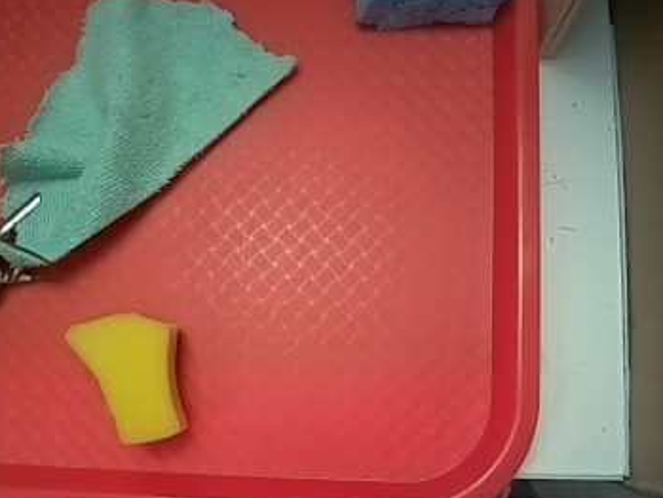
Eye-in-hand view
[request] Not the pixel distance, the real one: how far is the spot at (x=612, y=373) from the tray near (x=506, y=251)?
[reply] About 7.8 centimeters.
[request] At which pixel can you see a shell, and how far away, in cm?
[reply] No shell in this image.
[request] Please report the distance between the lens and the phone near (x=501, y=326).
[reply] Can't see any phone.
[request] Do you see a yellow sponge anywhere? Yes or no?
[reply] Yes.
